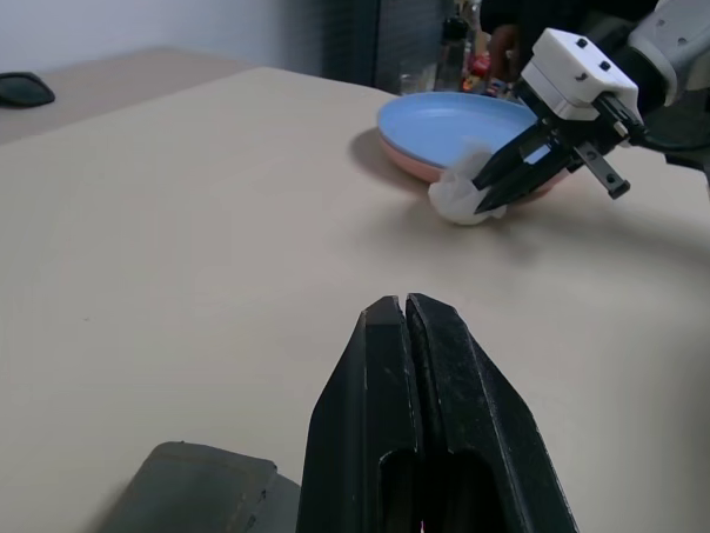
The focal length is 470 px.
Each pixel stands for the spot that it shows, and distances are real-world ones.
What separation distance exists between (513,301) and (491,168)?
9.7cm

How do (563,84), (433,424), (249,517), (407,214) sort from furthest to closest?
(407,214) > (563,84) > (249,517) > (433,424)

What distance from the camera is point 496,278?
30.1 centimetres

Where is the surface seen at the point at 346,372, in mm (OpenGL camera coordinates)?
(-1, -16, -71)

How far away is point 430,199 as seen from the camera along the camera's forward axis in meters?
0.352

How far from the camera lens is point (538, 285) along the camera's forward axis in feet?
0.978

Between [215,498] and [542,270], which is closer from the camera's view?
[215,498]

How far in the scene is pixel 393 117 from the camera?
0.482m

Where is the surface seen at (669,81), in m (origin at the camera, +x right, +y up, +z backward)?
(0.198, 0.117, -0.287)

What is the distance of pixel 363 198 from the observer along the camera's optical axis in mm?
380

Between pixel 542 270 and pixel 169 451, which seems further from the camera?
pixel 542 270

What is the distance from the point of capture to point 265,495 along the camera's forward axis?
0.149 metres

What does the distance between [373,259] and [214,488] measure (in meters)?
0.188

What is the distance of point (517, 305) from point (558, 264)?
0.060 meters

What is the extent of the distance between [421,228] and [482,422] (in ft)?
0.949

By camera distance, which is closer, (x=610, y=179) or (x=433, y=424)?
(x=433, y=424)

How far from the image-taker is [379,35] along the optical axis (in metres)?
1.026

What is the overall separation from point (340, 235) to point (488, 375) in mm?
267

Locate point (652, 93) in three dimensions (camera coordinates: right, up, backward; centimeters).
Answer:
(18.9, 11.0, -29.0)

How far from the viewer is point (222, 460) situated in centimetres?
16.0

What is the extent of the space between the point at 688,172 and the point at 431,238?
0.333 meters

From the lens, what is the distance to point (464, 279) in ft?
0.979

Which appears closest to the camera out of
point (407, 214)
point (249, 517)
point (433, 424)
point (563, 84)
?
point (433, 424)
